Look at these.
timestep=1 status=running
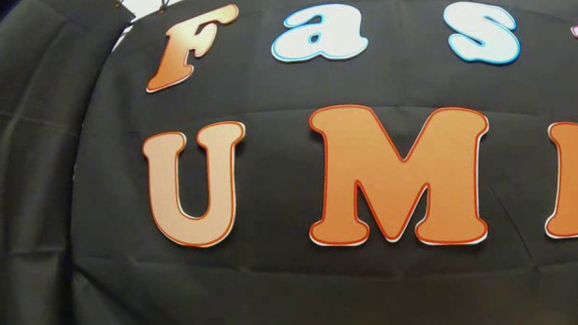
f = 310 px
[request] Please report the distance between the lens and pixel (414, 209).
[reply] Pixel (414, 209) sits about 20.5 in away.
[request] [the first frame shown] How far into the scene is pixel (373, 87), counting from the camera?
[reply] Around 22.7 in.
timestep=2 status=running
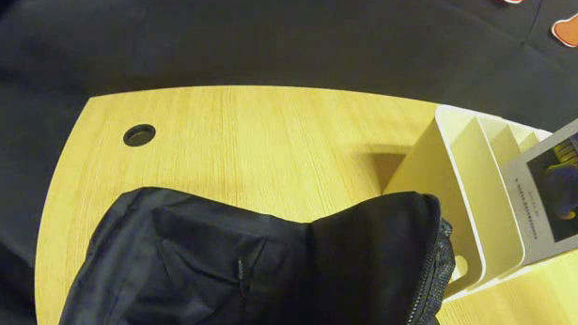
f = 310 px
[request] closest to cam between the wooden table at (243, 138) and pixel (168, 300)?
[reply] Pixel (168, 300) is in front.
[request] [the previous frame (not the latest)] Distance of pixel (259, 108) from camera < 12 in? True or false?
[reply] False
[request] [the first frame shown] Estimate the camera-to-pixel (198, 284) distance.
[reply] Somewhere near 25.9 in.
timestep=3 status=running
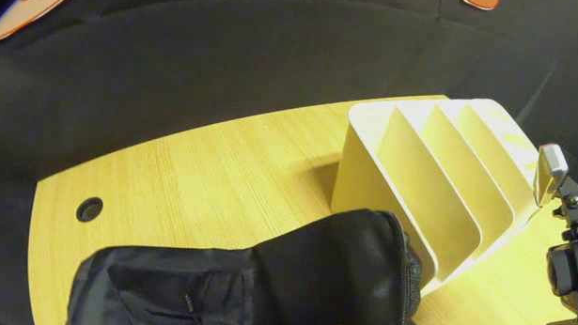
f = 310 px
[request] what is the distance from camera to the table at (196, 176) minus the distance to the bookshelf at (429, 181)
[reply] 7.5 in more distance.
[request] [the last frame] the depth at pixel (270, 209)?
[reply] Maybe 19.0 in.
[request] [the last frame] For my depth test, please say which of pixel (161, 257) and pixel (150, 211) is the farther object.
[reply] Pixel (150, 211), by depth.
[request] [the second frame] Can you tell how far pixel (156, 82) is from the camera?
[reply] The depth is 22.0 in.
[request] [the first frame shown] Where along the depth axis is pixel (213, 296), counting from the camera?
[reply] 25.5 in.
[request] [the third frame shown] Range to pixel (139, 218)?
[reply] Pixel (139, 218) sits about 18.2 in away.
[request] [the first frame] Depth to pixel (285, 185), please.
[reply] That's 23.7 in.
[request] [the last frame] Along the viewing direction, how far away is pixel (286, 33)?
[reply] 20.3 in, roughly.
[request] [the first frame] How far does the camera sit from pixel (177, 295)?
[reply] I'd estimate 26.6 in.
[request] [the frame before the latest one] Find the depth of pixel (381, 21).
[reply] It's about 18.9 in away.
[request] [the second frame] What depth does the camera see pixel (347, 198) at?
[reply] 18.4 in, roughly.
